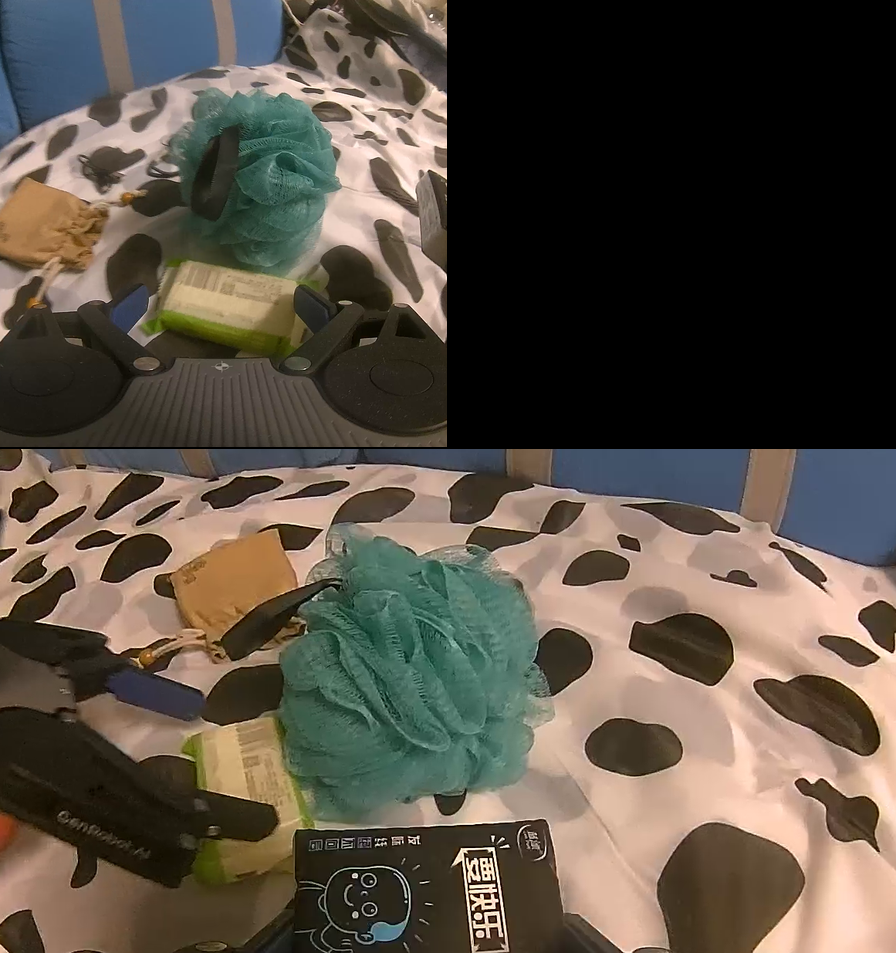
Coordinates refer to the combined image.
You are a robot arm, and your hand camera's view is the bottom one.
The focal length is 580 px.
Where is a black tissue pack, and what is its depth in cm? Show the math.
Location: (428, 919)
Edge pixels: (293, 927), (563, 915)
Span in the image = √((563 − 293)² + (927 − 915)²) = 270 px
Actual span ≈ 6.0 cm
Depth = focal length × actual span ÷ span in the image = 580 × 6.0 ÷ 270 = 12.9 cm
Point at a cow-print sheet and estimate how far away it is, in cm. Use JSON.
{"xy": [790, 728], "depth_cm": 28.7}
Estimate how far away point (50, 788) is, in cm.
15.3
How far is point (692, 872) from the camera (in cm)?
23.1
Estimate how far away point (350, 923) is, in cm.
12.4
